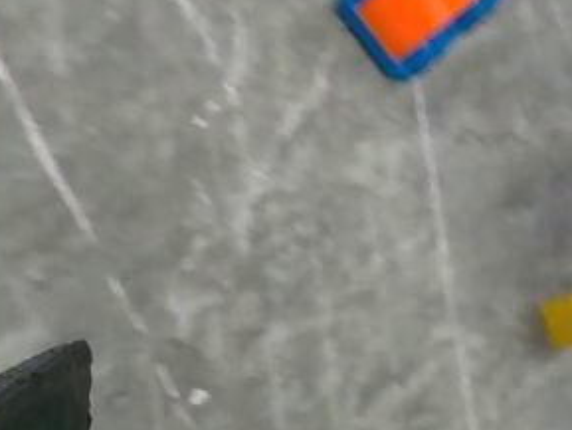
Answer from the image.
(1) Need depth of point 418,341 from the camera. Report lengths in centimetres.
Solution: Around 41.4 centimetres.
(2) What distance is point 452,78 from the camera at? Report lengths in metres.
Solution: Maybe 0.467 metres.
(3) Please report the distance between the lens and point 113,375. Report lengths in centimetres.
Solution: Approximately 34.6 centimetres.
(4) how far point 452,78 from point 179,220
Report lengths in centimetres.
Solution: Close to 18.2 centimetres.
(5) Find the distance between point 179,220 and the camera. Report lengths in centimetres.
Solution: 37.5 centimetres, roughly.
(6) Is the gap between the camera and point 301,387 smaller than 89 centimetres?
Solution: yes
